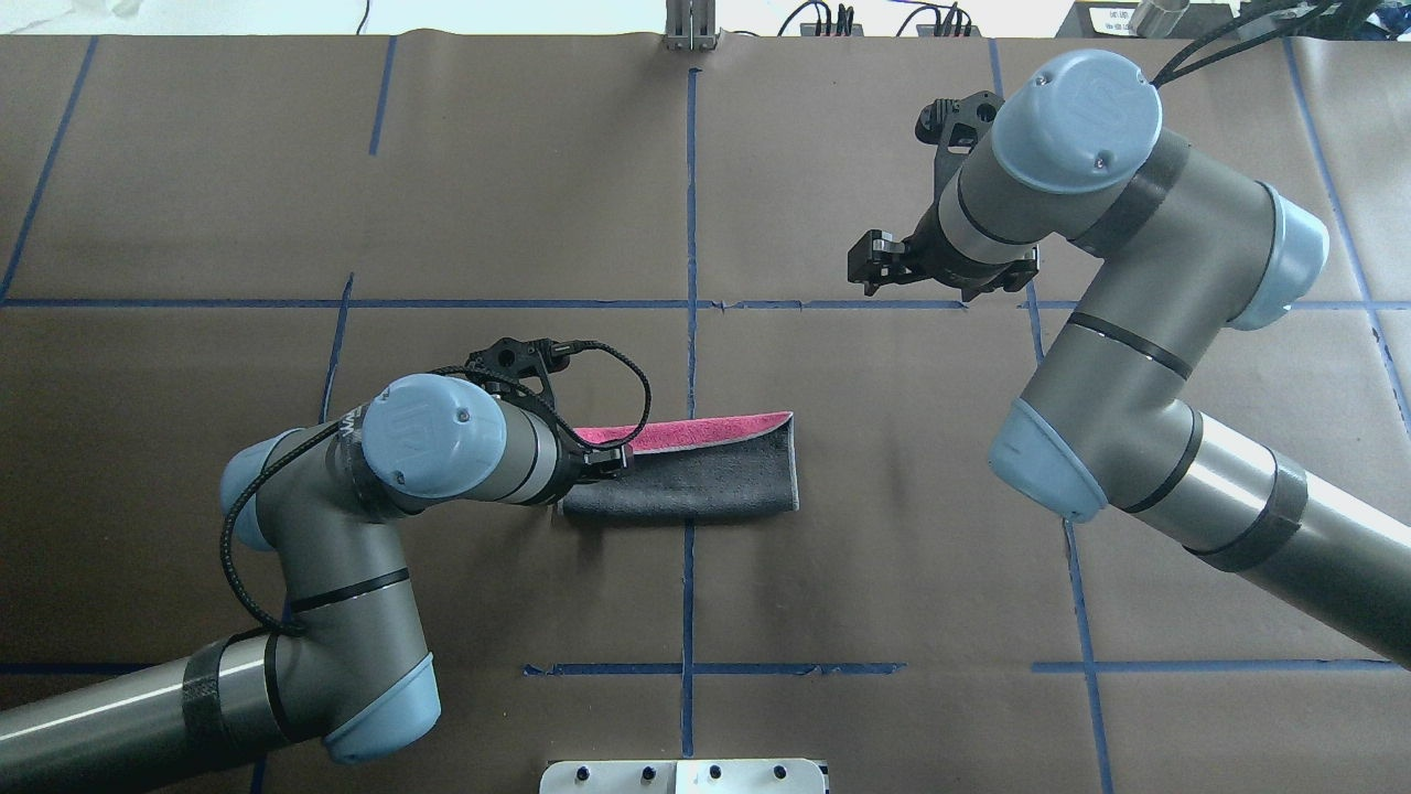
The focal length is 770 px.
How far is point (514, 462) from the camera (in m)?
0.535
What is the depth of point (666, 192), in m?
0.949
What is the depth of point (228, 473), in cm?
51.0
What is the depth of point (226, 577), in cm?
78.9
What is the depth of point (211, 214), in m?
0.935
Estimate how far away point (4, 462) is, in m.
0.822
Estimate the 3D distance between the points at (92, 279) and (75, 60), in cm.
35.4
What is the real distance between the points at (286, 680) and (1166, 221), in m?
0.590
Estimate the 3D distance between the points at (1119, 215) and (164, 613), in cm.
89.7
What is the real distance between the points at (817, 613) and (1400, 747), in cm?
56.5
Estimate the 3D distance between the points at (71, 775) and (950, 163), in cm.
69.4
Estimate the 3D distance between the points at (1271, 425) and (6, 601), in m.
1.333
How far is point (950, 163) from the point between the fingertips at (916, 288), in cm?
16.8
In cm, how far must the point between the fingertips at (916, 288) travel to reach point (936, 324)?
18.2
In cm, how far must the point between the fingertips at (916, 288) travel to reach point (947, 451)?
20.7
